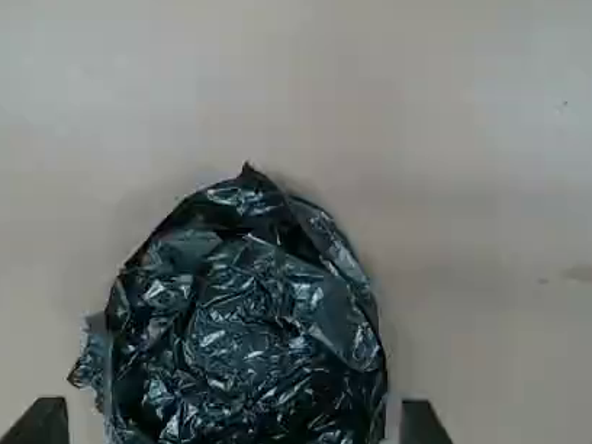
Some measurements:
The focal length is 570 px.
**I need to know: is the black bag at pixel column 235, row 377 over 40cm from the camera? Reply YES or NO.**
YES

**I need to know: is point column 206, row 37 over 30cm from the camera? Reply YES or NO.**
YES

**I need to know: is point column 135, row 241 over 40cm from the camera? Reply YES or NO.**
YES

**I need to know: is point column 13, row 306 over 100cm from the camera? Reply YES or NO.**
NO

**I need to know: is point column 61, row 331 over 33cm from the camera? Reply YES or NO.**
YES

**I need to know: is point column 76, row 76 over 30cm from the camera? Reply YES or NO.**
YES

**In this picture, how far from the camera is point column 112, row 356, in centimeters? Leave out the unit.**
56.0

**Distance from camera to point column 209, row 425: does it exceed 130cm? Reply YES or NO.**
NO

